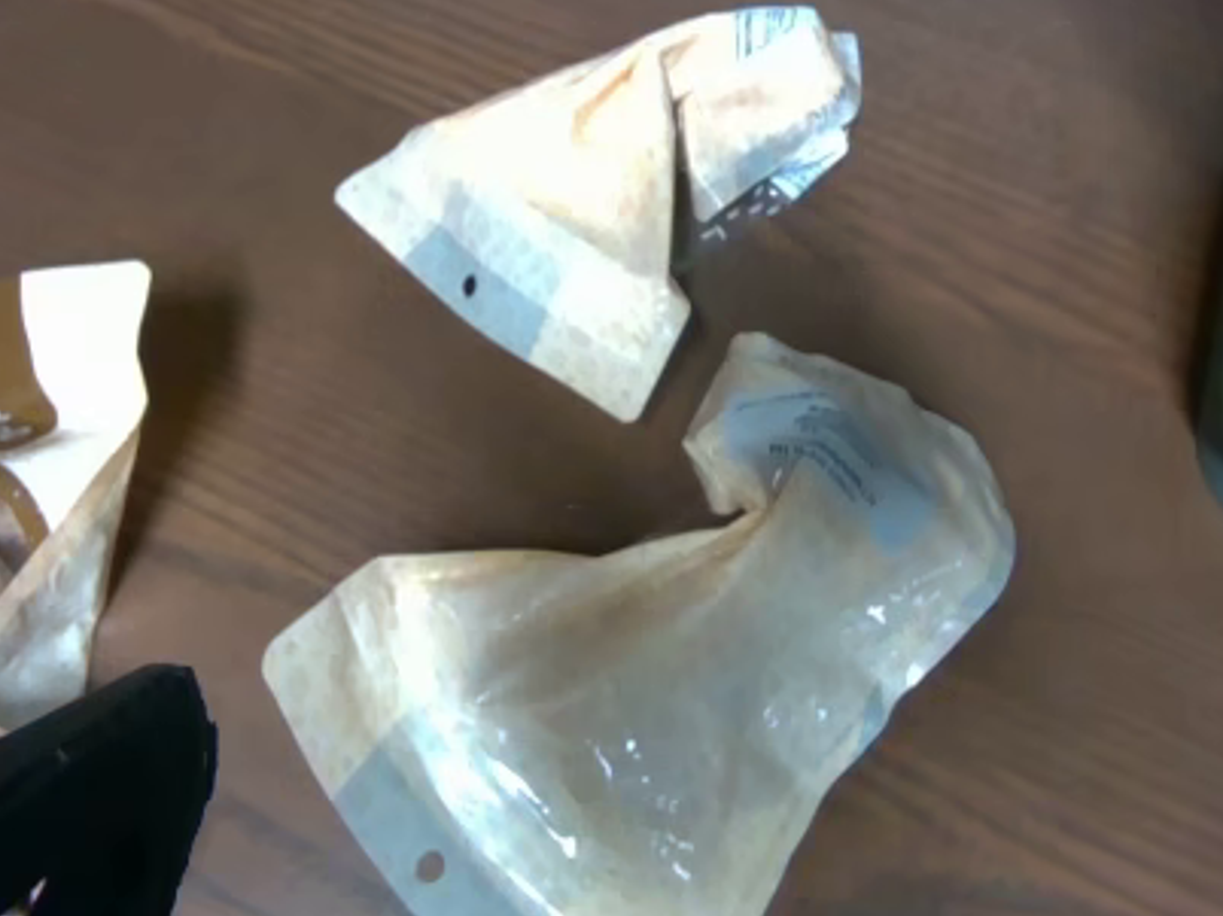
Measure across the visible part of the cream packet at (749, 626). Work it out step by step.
Actual size ≈ 21.2 cm
Edges: (373, 857), (993, 477)
Size in pixels = √((993 − 373)² + (857 − 477)²) = 727 px
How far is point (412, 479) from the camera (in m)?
0.328
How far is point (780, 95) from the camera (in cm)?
37.4
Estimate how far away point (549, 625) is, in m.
0.262
